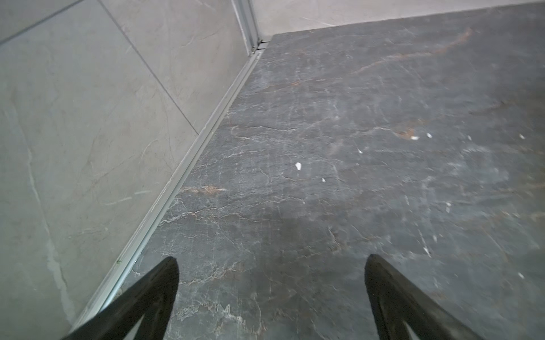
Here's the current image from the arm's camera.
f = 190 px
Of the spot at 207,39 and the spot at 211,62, the spot at 207,39 is higher.
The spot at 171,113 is 0.9 in above the work surface.
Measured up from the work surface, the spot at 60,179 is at 2.7 in.
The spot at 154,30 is 4.6 in above the work surface.
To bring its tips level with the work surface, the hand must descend 3.3 in.
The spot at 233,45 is 0.8 in above the work surface.
